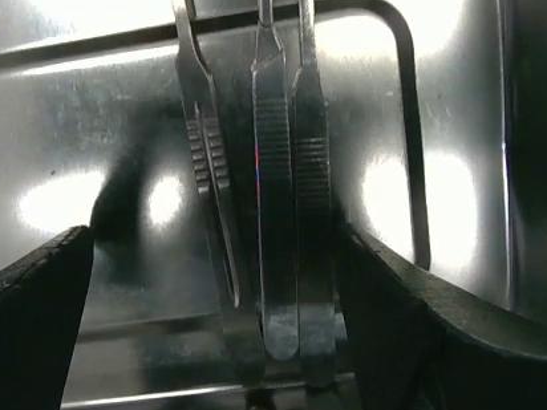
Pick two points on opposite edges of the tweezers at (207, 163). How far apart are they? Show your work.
Real span ≈ 1.0 cm
Edges: (193, 166), (227, 160)
Span in pixels = √((227 − 193)² + (166 − 160)²) = 35 px
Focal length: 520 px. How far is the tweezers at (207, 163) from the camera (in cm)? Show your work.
Depth = focal length × real span ÷ span in pixels = 520 × 1.0 ÷ 35 = 14.9 cm
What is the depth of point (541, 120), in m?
0.132
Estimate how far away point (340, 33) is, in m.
0.140
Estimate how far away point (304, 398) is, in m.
0.169
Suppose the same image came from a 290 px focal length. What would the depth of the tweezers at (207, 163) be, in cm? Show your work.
Depth = focal length × real span ÷ span in pixels = 290 × 1.0 ÷ 35 = 8.3 cm
